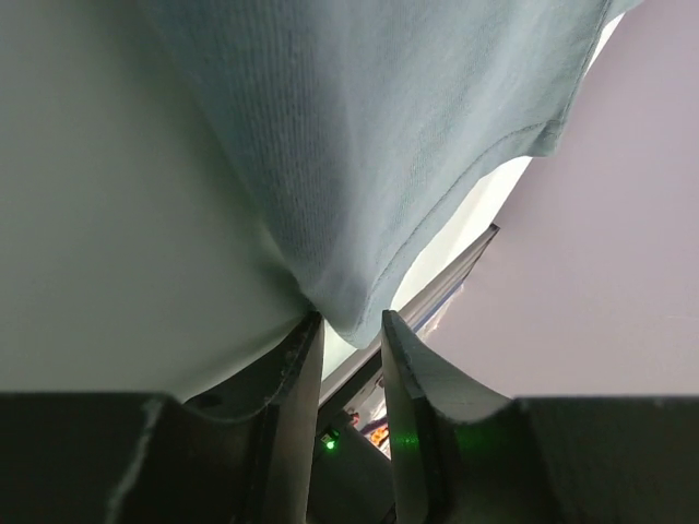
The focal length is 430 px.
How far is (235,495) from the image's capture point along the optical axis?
0.055 meters

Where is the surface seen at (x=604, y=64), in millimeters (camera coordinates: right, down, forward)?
(212, -165, 350)

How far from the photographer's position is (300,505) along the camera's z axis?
0.094 meters

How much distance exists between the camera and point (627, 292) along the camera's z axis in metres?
0.421

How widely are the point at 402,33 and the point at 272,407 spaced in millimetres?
73

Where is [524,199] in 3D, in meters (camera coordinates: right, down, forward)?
(0.181, -0.067, 0.438)

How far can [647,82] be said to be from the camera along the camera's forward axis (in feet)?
1.114

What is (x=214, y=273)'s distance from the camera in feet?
0.273

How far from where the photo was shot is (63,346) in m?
0.062

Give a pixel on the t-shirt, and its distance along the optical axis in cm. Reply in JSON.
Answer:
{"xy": [360, 142], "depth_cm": 9.4}

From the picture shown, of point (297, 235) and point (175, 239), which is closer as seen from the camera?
point (175, 239)

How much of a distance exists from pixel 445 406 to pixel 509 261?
1.473 feet

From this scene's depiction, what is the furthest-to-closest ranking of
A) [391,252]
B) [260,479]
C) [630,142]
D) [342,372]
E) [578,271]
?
[578,271] → [630,142] → [342,372] → [391,252] → [260,479]

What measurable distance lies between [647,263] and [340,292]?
39.1cm

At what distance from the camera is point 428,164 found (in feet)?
0.466

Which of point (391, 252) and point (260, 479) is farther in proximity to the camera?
point (391, 252)

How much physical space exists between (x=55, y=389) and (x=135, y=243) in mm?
27

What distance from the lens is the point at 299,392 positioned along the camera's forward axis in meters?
0.089
